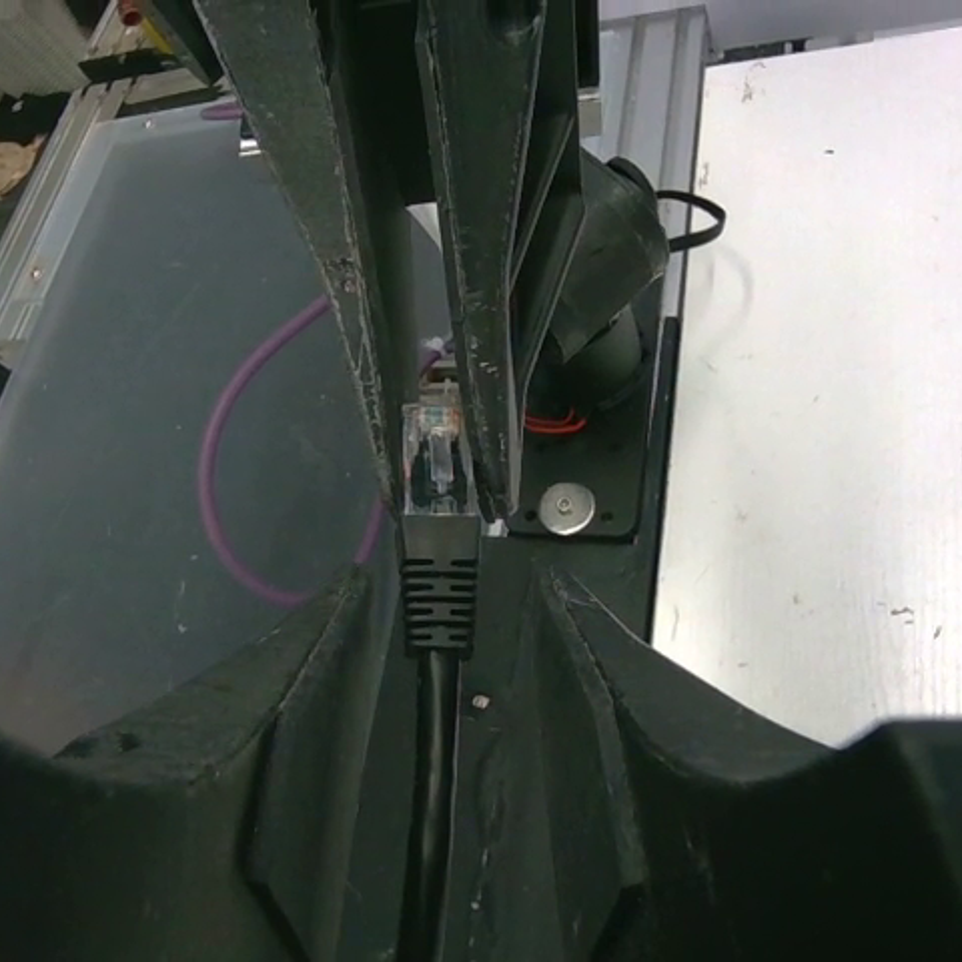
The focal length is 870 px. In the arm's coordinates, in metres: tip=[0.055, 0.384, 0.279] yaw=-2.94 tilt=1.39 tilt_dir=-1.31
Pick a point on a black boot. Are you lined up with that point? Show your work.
Black boot: pixel (439, 582)
Going straight down, the gripper lands at: (450, 586)
Gap right in the image ~ 0.003 m
Gap up in the image ~ -0.005 m
Image right, in the arm's axes = (cos(yaw), sin(yaw)) = (cos(-2.94), sin(-2.94)) = (-0.980, -0.200)
Image up, in the arm's axes = (-sin(yaw), cos(yaw)) = (0.200, -0.980)
Move = gap right * image right + gap up * image up = 0.003 * (-0.980, -0.200) + (-0.005) * (0.200, -0.980) = (-0.004, 0.004) m
New position = tip + move = (0.055, 0.384) + (-0.004, 0.004) = (0.051, 0.388) m
Distance to move = sqrt((-0.004)**2 + 0.004**2) = 0.006 m
Lined up (within 0.02 m)? 0.006 < 0.02, so yes
